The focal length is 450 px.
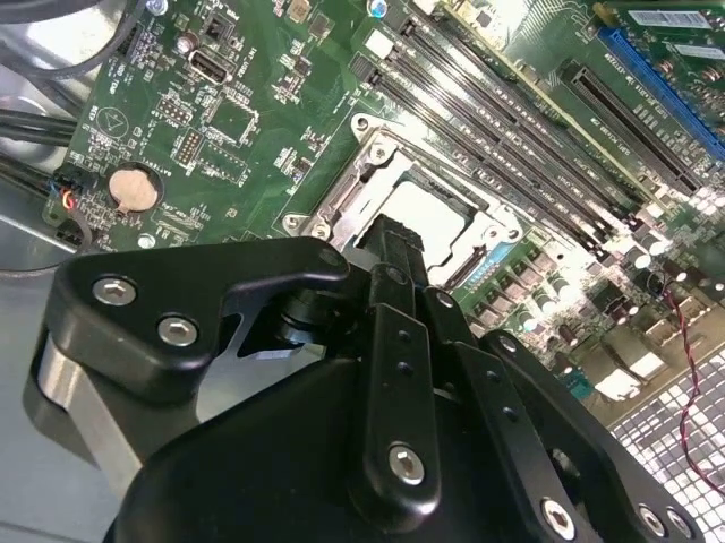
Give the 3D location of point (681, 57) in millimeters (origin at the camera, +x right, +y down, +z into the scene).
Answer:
(111, -73, 154)

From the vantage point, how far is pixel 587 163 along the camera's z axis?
0.209 meters

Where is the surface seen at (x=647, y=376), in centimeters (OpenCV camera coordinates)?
(16.1, 6.1, 24.9)

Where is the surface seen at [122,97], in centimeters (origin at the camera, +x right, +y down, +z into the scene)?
(-9.7, -7.0, 18.1)

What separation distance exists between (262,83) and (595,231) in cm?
17.3

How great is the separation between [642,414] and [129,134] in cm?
29.6

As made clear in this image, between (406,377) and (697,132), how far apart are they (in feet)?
0.672

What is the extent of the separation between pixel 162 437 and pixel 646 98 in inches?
8.96

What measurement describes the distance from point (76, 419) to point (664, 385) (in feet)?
0.907

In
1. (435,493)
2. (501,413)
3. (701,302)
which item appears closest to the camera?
(435,493)

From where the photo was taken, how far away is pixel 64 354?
7.0 centimetres

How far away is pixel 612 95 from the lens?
0.613ft

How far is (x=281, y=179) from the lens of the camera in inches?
8.04

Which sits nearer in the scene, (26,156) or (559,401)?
(559,401)

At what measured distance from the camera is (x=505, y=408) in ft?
0.287

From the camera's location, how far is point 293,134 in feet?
0.636

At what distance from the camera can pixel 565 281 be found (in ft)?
0.793

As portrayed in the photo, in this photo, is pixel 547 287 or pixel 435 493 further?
pixel 547 287

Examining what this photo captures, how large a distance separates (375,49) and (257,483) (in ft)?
0.494

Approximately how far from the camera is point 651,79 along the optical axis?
0.610ft

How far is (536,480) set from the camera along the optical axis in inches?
2.83

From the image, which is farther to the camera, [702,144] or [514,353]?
[702,144]

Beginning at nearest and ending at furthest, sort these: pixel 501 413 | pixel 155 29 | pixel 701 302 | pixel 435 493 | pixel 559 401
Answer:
pixel 435 493 < pixel 501 413 < pixel 559 401 < pixel 155 29 < pixel 701 302
